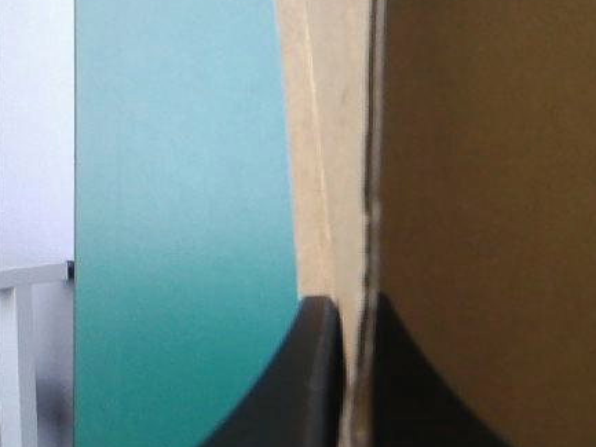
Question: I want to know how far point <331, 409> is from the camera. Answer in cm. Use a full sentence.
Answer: The depth of point <331, 409> is 8.9 cm.

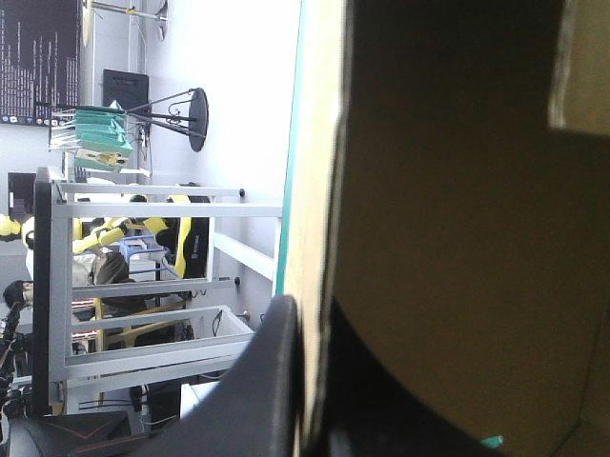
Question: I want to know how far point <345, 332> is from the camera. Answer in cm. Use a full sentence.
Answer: The depth of point <345, 332> is 9.5 cm.

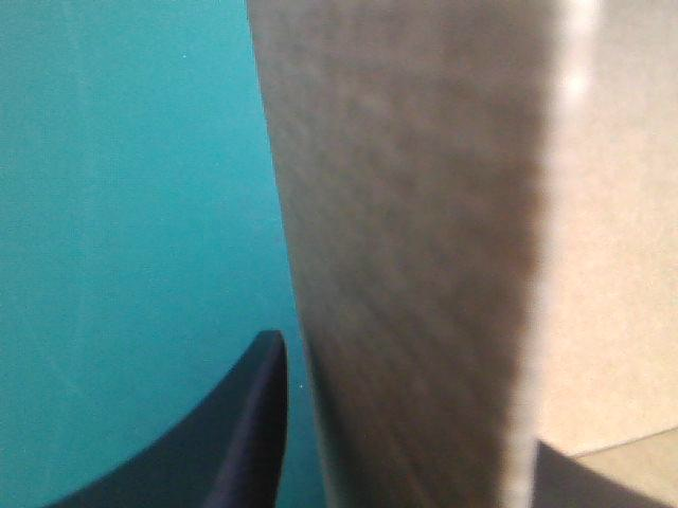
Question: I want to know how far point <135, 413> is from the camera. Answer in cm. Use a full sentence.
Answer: The depth of point <135, 413> is 30.4 cm.

